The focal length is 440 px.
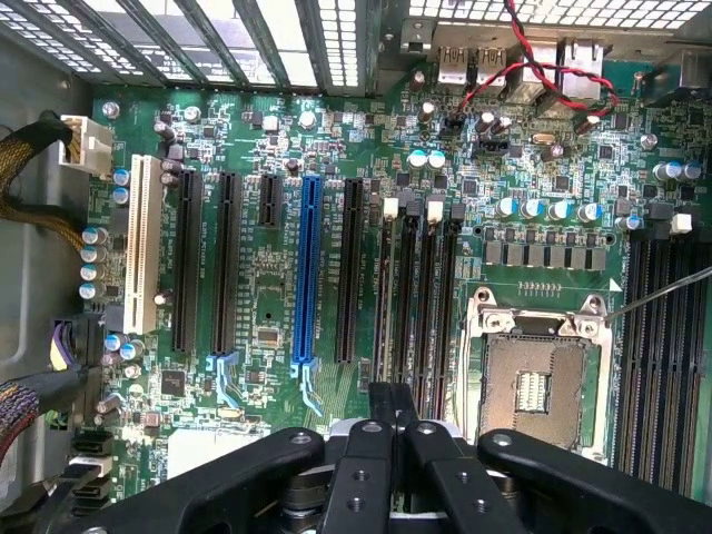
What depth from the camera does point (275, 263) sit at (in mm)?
222

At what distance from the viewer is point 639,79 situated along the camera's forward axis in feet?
0.693

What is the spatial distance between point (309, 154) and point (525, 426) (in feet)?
0.574

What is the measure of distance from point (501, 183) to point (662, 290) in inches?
3.35

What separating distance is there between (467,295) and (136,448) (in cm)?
18.8

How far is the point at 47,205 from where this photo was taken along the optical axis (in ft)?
0.655

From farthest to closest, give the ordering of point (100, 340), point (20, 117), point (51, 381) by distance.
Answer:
point (100, 340) → point (20, 117) → point (51, 381)

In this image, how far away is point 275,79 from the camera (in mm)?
207

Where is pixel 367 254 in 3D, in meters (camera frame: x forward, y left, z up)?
(0.220, -0.006, 0.009)

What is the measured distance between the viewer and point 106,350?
222 mm

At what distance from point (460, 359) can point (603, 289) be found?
0.263 feet

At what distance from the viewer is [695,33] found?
181 millimetres

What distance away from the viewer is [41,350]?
204mm

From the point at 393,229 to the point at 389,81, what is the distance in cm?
7.5

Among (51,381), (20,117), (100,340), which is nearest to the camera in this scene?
(51,381)

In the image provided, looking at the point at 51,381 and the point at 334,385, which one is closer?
the point at 51,381

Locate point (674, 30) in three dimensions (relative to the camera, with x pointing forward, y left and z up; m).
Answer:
(0.180, -0.133, 0.100)

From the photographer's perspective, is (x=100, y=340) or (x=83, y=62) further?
(x=100, y=340)

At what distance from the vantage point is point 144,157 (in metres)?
0.207

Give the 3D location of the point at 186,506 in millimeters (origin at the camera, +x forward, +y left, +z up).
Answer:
(77, 30, -42)

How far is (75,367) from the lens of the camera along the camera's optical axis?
0.175 m

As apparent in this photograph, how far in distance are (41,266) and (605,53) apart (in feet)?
0.906
